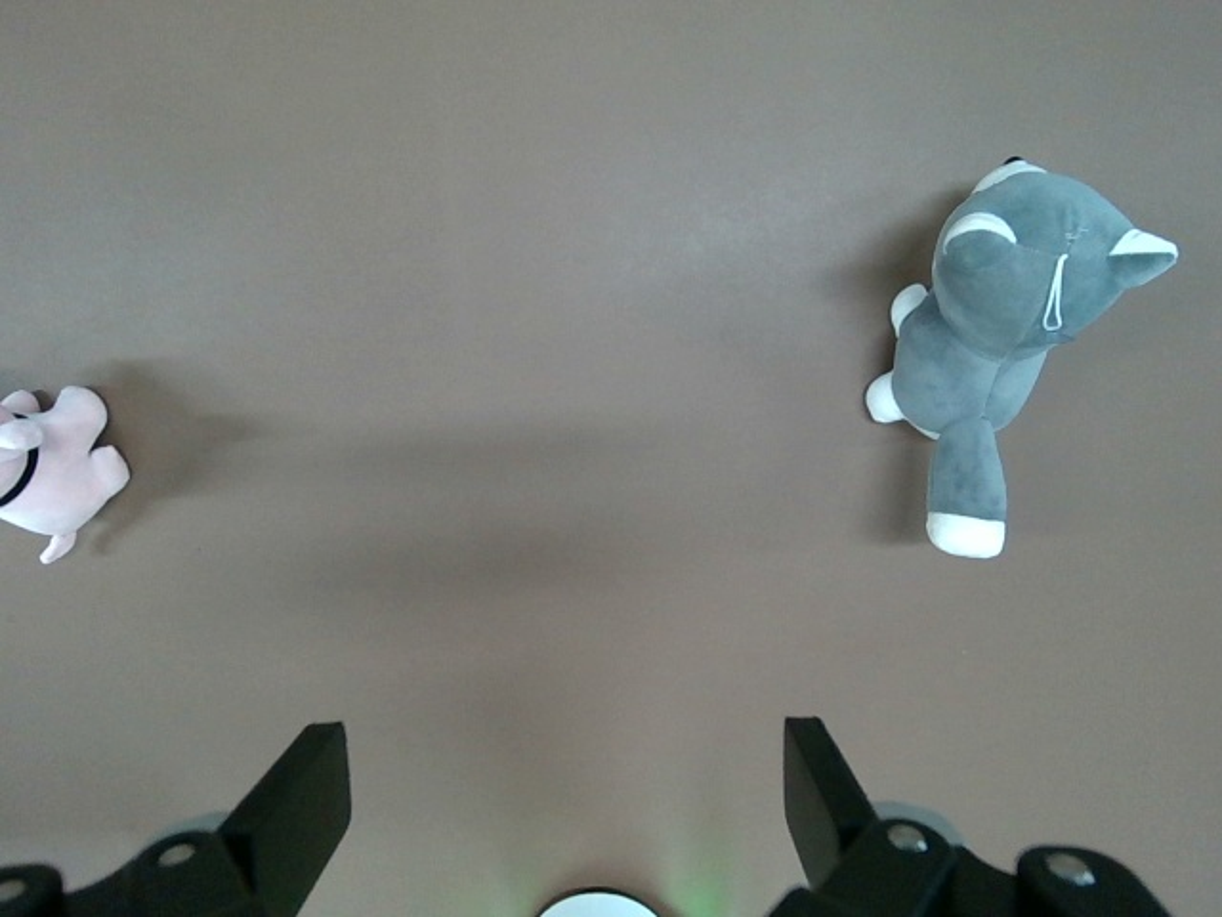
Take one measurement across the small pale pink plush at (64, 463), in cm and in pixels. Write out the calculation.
Real span: about 14.3 cm
Opposite edges: (64, 388), (64, 554)
Span in pixels = 554 - 388 = 166 px
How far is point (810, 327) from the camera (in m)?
0.601
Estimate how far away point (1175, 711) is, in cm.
65.8
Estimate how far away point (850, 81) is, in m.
0.563
